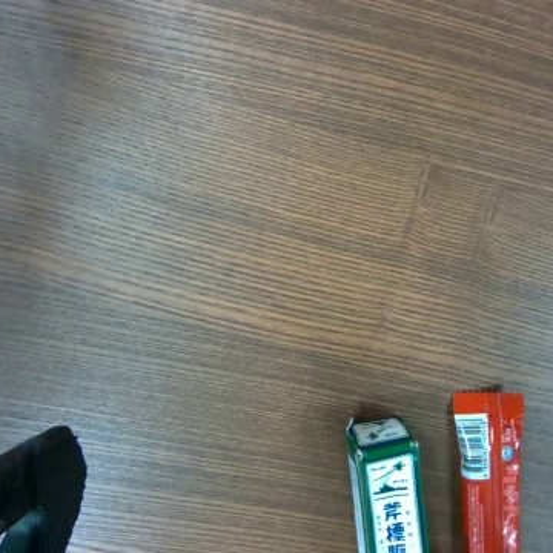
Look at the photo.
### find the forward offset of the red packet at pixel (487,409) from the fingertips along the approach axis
123 mm

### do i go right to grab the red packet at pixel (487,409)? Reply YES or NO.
YES

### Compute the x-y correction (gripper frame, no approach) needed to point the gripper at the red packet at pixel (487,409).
77 mm right, then 95 mm down

